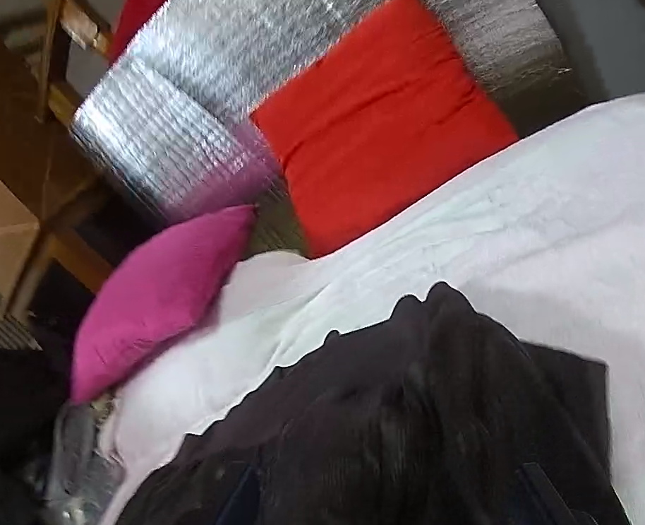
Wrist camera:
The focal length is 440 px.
### I want to know how far the surface at (449, 59) is from the camera.
[a] 0.636 meters
[b] 0.374 meters
[c] 1.081 meters
a

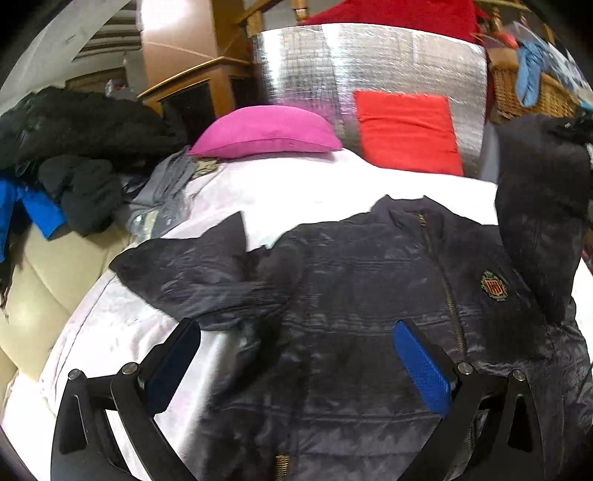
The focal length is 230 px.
### I want to know how far the pink pillow at (267, 133) is from the camera.
[a] 0.237 meters
[b] 0.490 meters
[c] 1.014 meters
[d] 2.099 meters
b

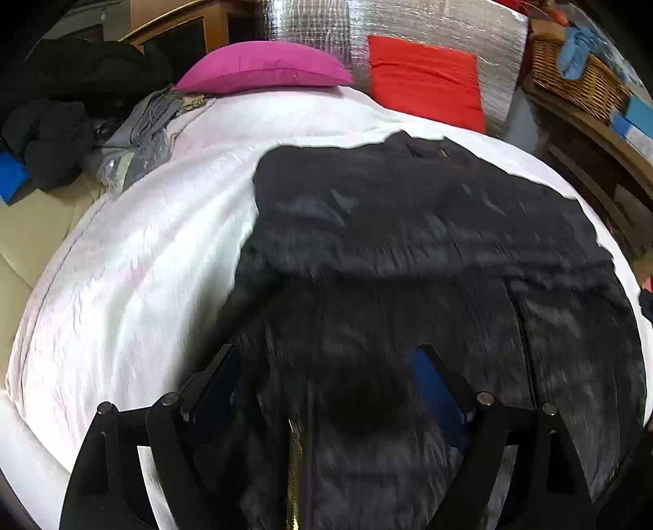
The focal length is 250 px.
### I want to know how far the surface at (528, 343) is from the camera.
[a] 0.283 meters
[b] 0.565 meters
[c] 0.142 meters
c

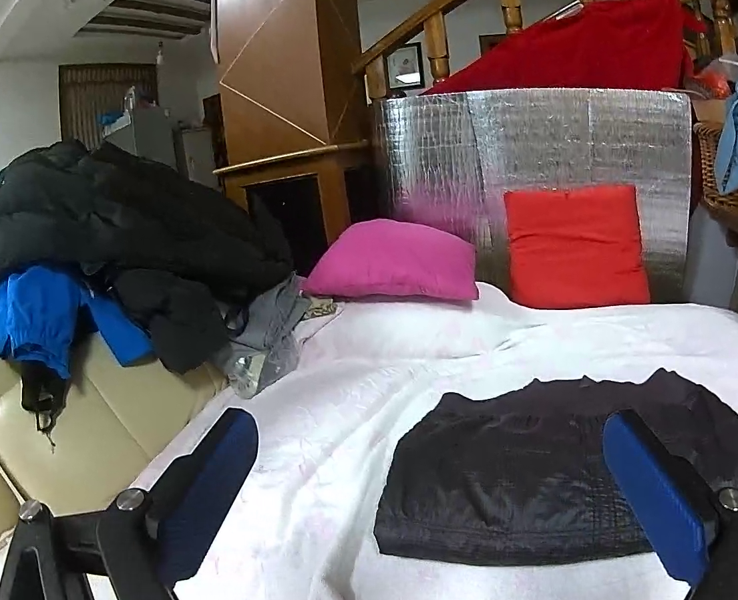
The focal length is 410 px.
### I want to know how far the surface at (466, 575) is from the camera.
[a] 0.568 meters
[b] 0.157 meters
[c] 0.241 meters
[d] 0.370 meters
d

